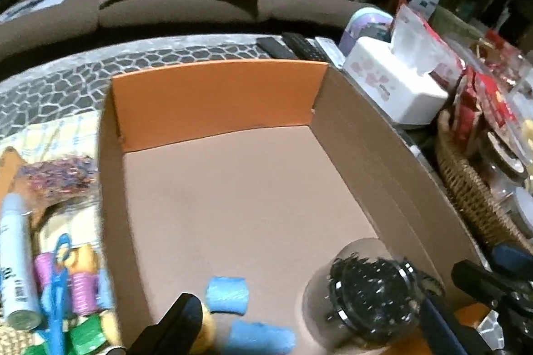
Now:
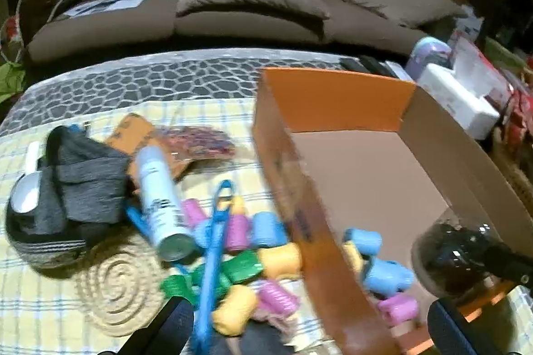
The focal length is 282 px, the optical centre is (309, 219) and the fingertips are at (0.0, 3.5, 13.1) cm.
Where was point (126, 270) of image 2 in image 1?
[2, 335]
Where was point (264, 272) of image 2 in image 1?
[110, 342]
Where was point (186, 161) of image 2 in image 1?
[41, 205]
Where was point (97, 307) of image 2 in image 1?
out of view
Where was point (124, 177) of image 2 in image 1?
out of view
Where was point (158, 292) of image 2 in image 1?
out of view
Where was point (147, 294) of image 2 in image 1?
out of view
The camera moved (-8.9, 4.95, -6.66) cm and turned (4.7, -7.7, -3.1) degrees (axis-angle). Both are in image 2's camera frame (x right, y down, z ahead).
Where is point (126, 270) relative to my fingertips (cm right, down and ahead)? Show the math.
Same point in image 1: (2, 335)
Lens distortion: too large to triangulate
Estimated depth ≈ 19.8 cm
Right of the camera ≈ -15.4 cm
Down from the camera ≈ 4.3 cm
Offset = (right, down, depth) − fingertips = (-15.4, 4.3, 19.8) − (0.0, 3.5, 13.1) = (-15.4, 0.8, 6.7) cm
Between the fingers? no
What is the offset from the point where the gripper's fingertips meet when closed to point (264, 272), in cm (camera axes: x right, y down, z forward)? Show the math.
Same point in image 1: (110, 342)
Lens distortion: too large to triangulate
Estimated depth ≈ 22.6 cm
Right of the camera ≈ -3.7 cm
Down from the camera ≈ 4.4 cm
Offset = (right, down, depth) − fingertips = (-3.7, 4.4, 22.6) − (0.0, 3.5, 13.1) = (-3.7, 0.9, 9.5) cm
Between the fingers? no
